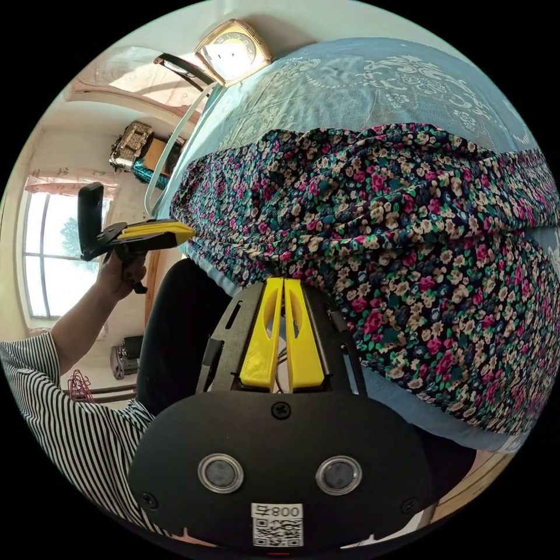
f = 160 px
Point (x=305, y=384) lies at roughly 2 inches from the camera.
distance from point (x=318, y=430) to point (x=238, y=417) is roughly 1 inch
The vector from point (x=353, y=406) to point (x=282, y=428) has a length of 1 inch.
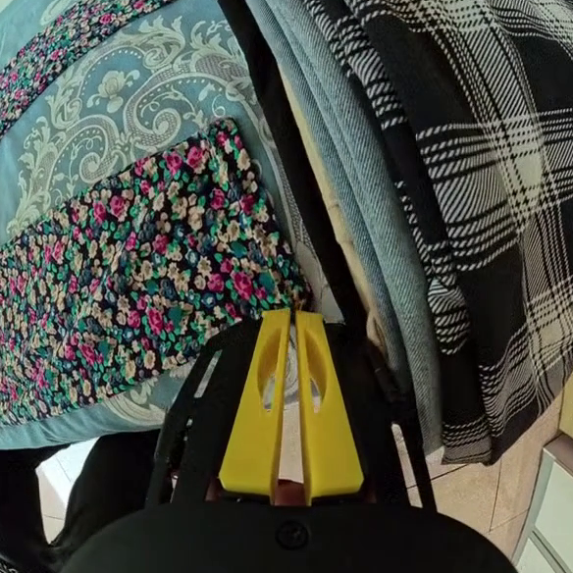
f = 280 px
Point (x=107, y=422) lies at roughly 8 inches from the camera.
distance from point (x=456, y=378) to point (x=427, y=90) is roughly 4 inches
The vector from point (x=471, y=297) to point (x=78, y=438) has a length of 14 inches.
